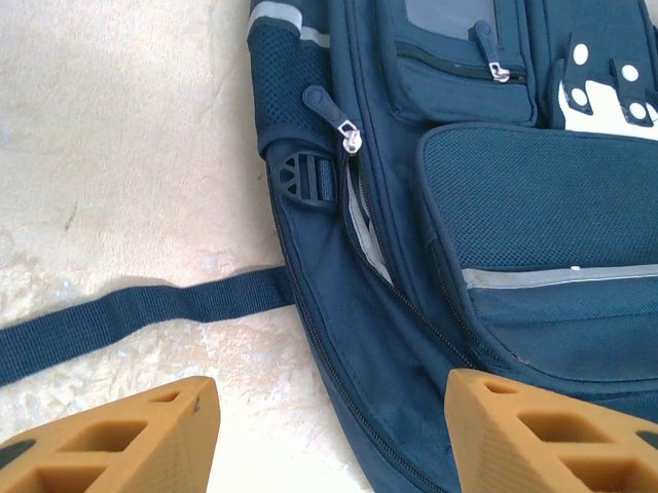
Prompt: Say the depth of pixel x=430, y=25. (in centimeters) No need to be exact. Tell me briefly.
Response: Estimated at 24 cm.

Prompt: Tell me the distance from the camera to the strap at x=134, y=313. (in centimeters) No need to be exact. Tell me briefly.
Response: Its depth is about 20 cm.

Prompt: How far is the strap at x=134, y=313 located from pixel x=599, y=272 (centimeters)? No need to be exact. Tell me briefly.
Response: Close to 24 cm.

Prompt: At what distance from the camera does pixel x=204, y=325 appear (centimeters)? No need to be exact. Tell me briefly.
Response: Approximately 22 cm.

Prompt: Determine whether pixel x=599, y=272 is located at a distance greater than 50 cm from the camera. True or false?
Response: False

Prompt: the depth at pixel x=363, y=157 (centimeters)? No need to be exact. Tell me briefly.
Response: Pixel x=363, y=157 sits about 20 cm away.

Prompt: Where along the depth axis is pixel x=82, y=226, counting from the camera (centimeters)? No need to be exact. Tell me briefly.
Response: Approximately 20 cm.

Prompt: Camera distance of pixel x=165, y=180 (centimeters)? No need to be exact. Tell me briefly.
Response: Pixel x=165, y=180 sits about 22 cm away.

